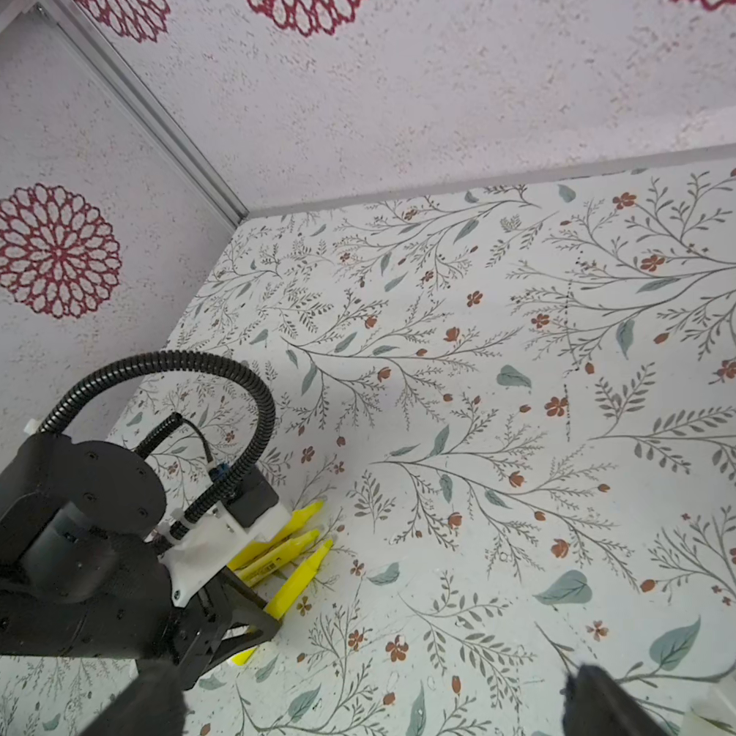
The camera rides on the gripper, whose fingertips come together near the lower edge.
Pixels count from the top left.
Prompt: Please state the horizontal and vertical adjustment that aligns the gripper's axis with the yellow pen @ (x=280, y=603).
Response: Left by 7.8 cm / down by 21.1 cm

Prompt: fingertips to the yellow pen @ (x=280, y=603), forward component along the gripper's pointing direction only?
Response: About 22.5 cm

